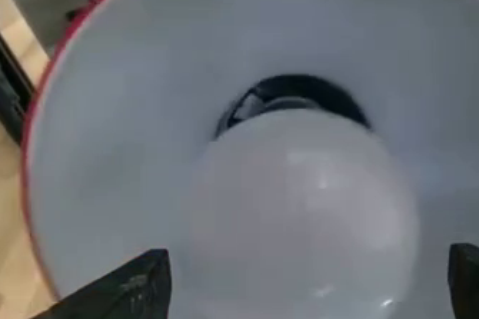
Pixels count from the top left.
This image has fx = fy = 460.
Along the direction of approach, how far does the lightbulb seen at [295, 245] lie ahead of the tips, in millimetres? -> Still 29 mm.
